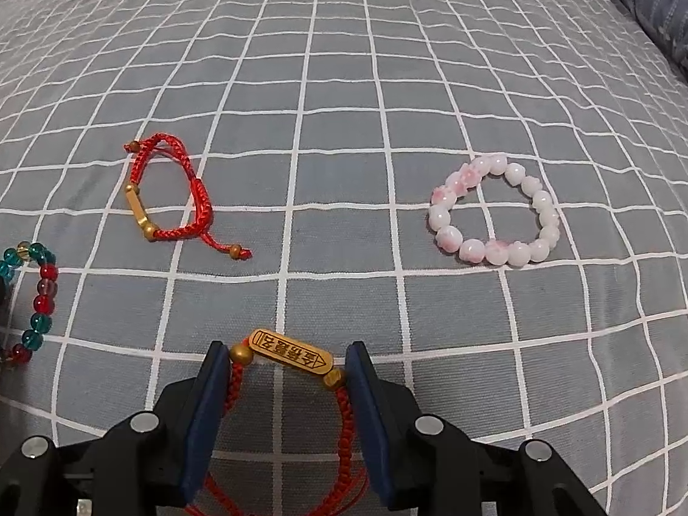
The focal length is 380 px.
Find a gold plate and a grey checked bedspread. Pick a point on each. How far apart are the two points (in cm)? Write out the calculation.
Gold plate: pixel (266, 343), depth ≈ 12.3 cm
Grey checked bedspread: pixel (334, 44), depth ≈ 25.5 cm
Offset in the image plane ≈ 19.9 cm
Depth offset = 25.5 − 12.3 = 13.2 cm
Total distance = √(offset in the image plane² + depth offset²) = √(19.9² + 13.2²) = 23.9 cm
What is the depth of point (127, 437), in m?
0.068
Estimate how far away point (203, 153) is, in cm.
19.8
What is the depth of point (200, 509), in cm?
11.2
